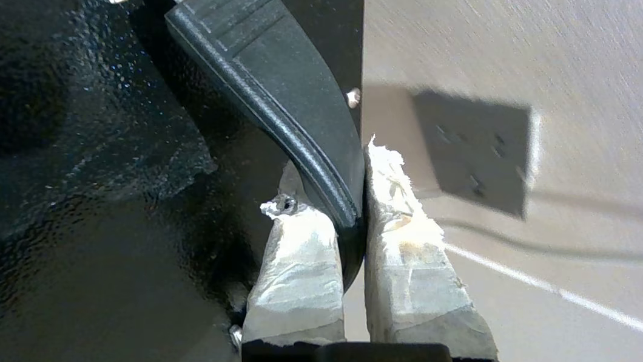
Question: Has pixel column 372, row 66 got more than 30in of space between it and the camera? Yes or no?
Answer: No.

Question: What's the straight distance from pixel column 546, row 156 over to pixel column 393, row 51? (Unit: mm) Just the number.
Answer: 156

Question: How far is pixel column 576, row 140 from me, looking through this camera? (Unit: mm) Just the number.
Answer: 295

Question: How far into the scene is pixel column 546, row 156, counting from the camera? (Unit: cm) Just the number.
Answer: 32.7

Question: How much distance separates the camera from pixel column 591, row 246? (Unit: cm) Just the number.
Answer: 41.8

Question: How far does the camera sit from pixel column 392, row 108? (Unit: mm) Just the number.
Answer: 357

